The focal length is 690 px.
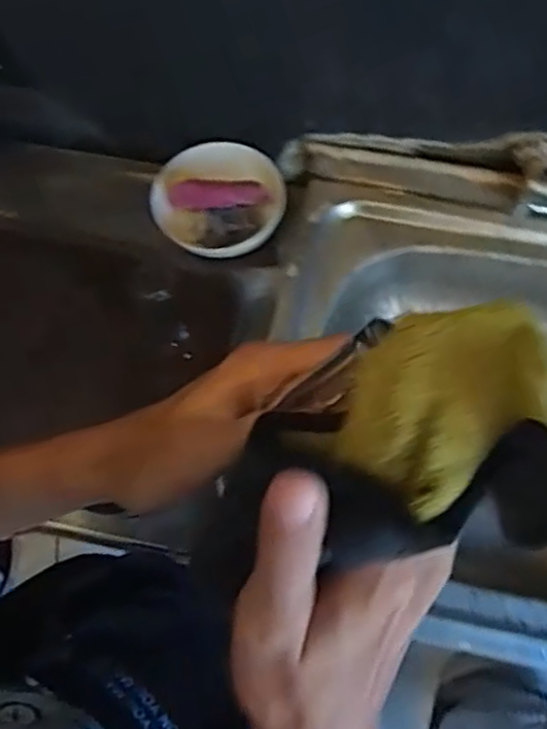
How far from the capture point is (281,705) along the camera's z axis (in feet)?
0.801

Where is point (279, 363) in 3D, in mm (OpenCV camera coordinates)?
(5, -2, 292)

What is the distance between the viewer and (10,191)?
925mm

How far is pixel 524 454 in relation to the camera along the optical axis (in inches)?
8.88

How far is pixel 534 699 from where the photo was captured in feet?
3.990

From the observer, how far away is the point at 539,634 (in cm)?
64.1

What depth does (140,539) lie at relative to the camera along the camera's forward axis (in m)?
0.746

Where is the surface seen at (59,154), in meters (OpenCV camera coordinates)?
(-0.275, -0.281, 0.935)

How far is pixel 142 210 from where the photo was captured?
87.6 cm

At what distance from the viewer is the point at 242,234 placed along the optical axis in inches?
31.64

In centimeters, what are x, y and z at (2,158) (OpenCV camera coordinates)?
(-34.2, -27.1, 92.4)

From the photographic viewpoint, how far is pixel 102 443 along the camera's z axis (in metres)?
0.309
